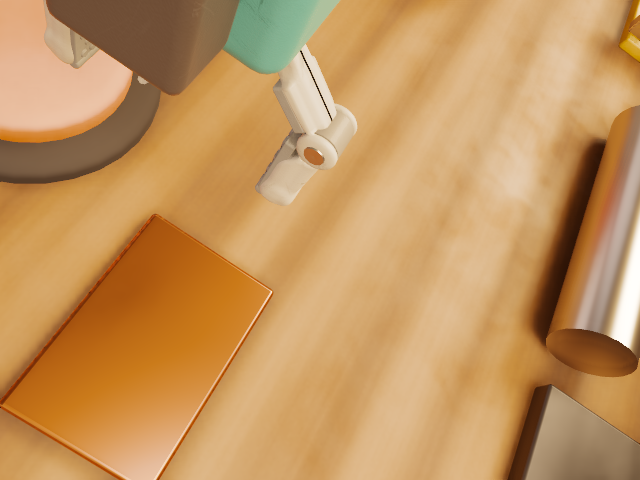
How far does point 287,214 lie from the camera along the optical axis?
26.3 centimetres

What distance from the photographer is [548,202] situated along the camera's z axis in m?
0.325

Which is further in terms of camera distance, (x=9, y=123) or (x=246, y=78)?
(x=246, y=78)

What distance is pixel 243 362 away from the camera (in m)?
0.231

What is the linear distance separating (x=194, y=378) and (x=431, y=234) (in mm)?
137

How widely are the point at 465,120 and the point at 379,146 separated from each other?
6.2cm

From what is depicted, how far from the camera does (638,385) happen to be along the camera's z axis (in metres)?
0.298

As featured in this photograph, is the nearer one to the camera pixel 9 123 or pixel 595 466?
pixel 9 123

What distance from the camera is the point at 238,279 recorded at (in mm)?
237

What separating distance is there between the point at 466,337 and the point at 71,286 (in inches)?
6.89

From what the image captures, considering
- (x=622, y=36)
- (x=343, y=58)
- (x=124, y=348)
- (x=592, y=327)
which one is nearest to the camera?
(x=124, y=348)

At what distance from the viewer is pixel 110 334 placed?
212mm

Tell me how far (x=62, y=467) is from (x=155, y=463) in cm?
3.1

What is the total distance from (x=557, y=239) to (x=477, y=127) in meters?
0.077

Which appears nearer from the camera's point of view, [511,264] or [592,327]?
[592,327]

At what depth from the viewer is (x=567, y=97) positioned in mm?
365

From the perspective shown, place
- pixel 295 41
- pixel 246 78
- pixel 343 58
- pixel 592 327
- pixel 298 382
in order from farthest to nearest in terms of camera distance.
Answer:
pixel 343 58 > pixel 246 78 > pixel 592 327 > pixel 298 382 > pixel 295 41

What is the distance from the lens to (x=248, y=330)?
0.231 m

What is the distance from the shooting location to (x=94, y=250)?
0.745 ft

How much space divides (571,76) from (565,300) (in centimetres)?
17.4

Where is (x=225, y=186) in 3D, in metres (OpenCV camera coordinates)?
(-0.042, -0.024, 0.258)

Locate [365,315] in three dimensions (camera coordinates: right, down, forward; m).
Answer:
(0.020, 0.034, 0.258)

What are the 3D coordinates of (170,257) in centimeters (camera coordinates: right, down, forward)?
(-6.0, 0.7, 23.1)
